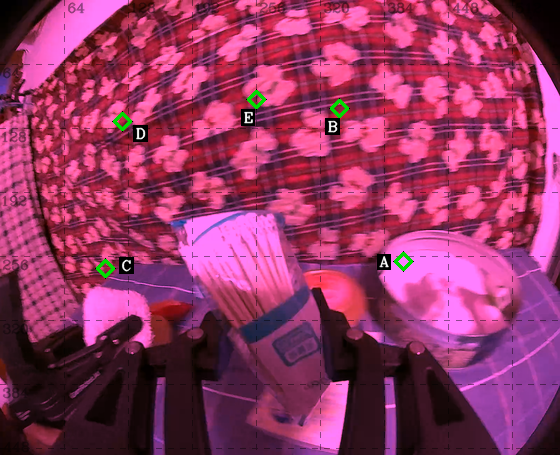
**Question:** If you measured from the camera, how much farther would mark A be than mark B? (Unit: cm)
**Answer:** 8.3 cm.

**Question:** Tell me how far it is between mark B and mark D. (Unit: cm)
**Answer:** 42.0 cm.

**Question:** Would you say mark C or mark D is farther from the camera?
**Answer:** Mark C.

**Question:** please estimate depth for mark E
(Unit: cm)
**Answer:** 27.8 cm.

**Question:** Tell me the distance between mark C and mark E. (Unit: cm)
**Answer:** 73.0 cm.

